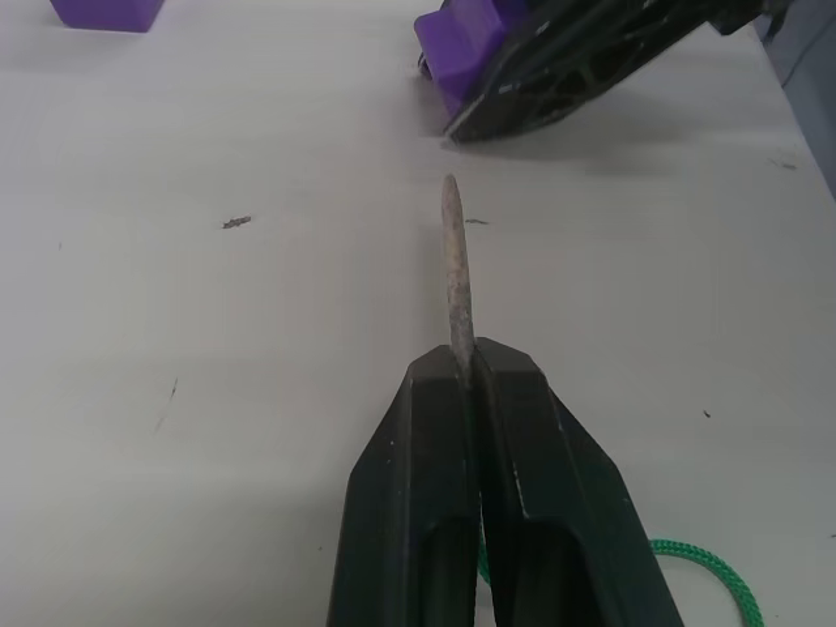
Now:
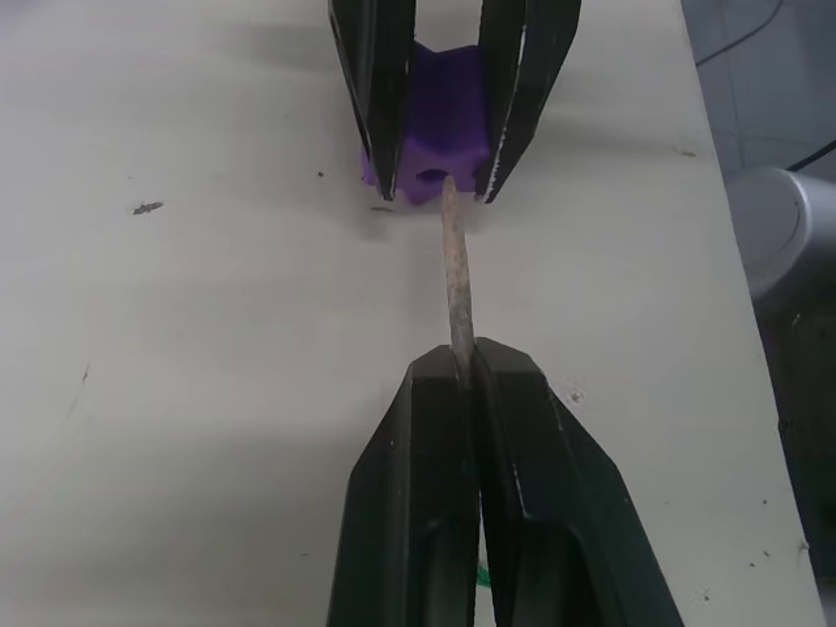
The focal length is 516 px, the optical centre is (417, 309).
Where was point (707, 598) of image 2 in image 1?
out of view
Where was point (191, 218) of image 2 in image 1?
[281, 231]
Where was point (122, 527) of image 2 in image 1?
[209, 556]
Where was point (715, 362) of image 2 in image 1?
out of view
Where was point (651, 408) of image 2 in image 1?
[793, 430]
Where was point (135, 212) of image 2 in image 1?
[224, 226]
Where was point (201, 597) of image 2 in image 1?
out of view
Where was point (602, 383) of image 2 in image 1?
[734, 402]
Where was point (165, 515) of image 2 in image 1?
[257, 543]
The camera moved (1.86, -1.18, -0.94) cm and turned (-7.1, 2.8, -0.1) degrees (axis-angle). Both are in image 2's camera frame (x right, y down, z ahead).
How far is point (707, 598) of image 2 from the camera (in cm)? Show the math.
In image 1: out of view, so can't triangulate
Estimated depth ~ 10.9 cm
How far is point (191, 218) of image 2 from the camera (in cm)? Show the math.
In image 1: (281, 231)
Lens distortion: small
Corrected for the turn = (281, 231) rotated by (7.1, -2.8, 0.1) degrees = (250, 162)
Shift in x = 250 - 191 = 59 px
Pixels from centre = 250 - 417 = -167 px
Depth = (focal length * move right - pixels from centre * move ahead) / shift = (516 * 1.86 - (-167) * (-0.94)) / 59 = (959.76 - 156.98) / 59 = 802.78 / 59 = 13.6 cm
